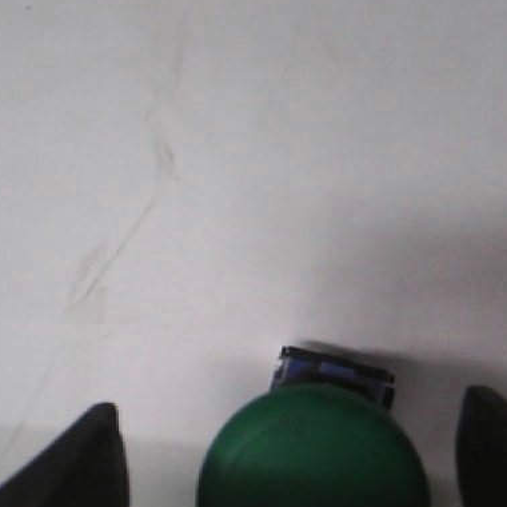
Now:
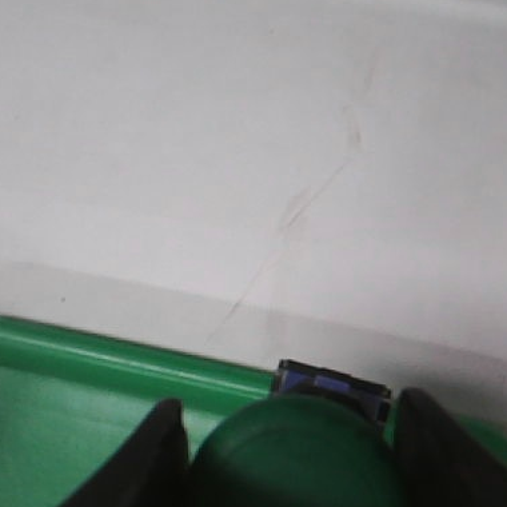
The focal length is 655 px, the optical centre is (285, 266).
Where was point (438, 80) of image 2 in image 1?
[278, 57]
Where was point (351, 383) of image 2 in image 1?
on the gripper
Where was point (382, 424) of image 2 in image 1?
on the gripper
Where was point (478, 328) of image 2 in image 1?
hidden
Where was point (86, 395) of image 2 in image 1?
out of view
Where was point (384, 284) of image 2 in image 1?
[231, 374]
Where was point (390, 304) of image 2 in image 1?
[241, 403]
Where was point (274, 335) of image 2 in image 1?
hidden
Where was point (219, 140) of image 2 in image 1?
out of view
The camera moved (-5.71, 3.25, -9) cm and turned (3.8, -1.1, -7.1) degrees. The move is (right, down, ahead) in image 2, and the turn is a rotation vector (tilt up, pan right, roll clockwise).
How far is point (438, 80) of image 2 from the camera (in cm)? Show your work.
Same point in image 1: (278, 57)
Lens distortion: small
With the camera's turn undone = (278, 57) rotated by (-3.8, 1.1, 7.1) degrees = (313, 105)
Disparity in x = 313 - 438 = -125 px
Pixels from centre = 313 - 285 = 28 px
Depth = (focal length · move right - pixels from centre · move ahead) / disparity = (655 · (-5.71) - 28 · (-9)) / (-125) = (-3740.05 - (-252)) / (-125) = -3488.05 / (-125) = 27.9 cm
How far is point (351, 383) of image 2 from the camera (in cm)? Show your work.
Same point in image 1: it moves with the camera, so can't triangulate
Estimated depth ≈ 11.7 cm
